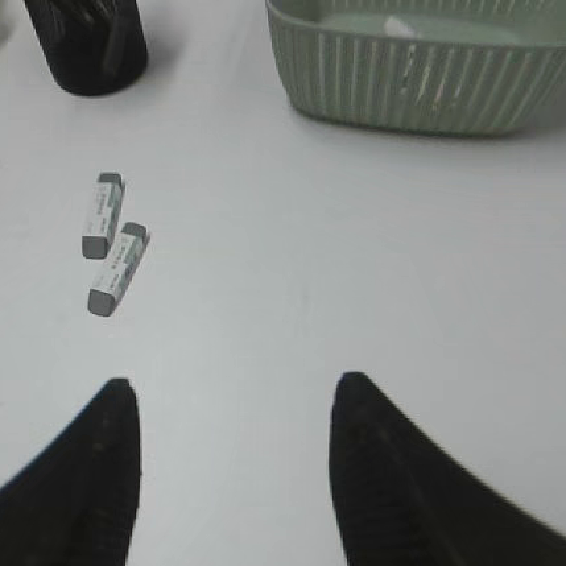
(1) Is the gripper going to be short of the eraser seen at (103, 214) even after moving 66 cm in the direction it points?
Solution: Nope
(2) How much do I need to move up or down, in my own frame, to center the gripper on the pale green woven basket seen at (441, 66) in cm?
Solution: You need 3.7 cm up.
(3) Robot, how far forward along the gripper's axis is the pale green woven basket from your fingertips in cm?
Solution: The pale green woven basket is 29.1 cm ahead.
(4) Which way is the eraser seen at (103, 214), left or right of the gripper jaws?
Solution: Hmm, left.
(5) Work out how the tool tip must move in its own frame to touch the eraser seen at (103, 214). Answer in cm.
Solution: Move the gripper 7.8 cm left, 5.0 cm down and 29.4 cm forward.
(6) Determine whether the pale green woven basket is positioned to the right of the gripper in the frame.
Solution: Yep
